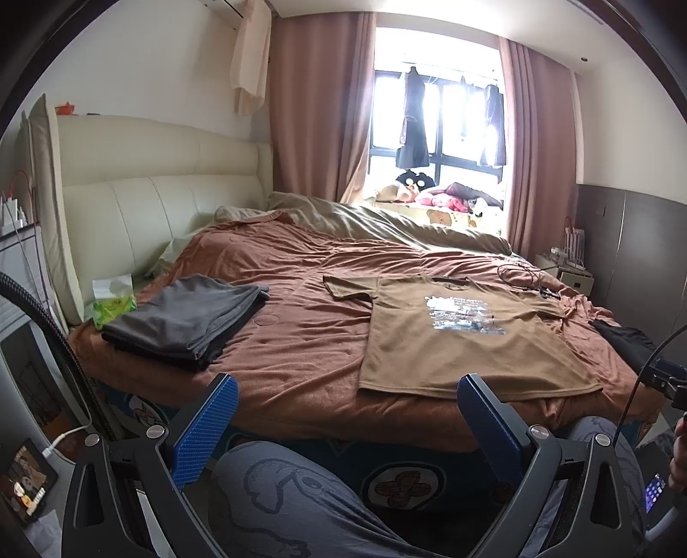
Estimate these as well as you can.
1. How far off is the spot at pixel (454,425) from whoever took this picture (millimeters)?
Approximately 330 millimeters.
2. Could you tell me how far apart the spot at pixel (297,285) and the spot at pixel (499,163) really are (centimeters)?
Around 224.6 centimeters.
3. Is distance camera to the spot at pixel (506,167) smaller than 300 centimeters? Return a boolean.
True
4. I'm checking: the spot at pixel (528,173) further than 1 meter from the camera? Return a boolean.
True
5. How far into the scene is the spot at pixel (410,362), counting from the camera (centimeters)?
45.6 centimeters from the camera.
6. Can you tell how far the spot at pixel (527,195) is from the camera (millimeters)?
I'd say 1567 millimeters.
